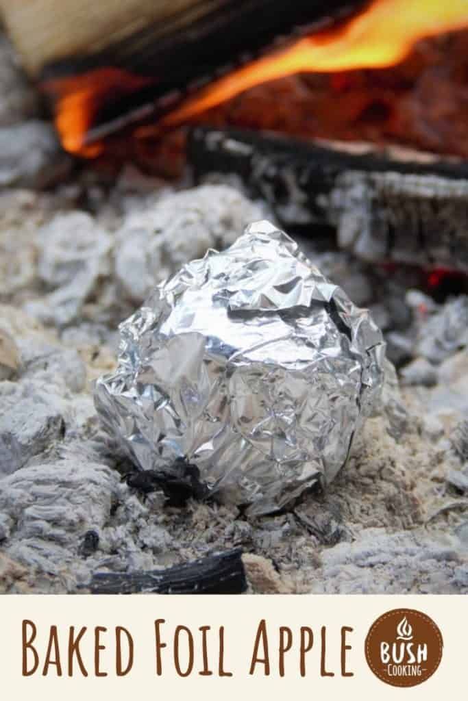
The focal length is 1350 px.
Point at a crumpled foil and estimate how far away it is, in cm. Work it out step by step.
Position in the image: (246, 373)
Endpoints: (107, 428), (373, 322)
Size in pixels = √((373 - 107)² + (428 - 322)²) = 286 px
Real size ≈ 8.9 cm
Depth = focal length × real size / size in pixels = 1350 × 8.9 / 286 = 42.0 cm
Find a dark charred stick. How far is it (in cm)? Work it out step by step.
Position in the image: (179, 578)
Endpoints: (87, 587), (244, 572)
Size in pixels = √((244 - 87)² + (587 - 572)²) = 158 px
Real size ≈ 4.7 cm
Depth = focal length × real size / size in pixels = 1350 × 4.7 / 158 = 40.2 cm
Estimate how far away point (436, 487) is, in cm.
45.7
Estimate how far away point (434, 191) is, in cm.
56.0
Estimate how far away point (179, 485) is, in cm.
43.2
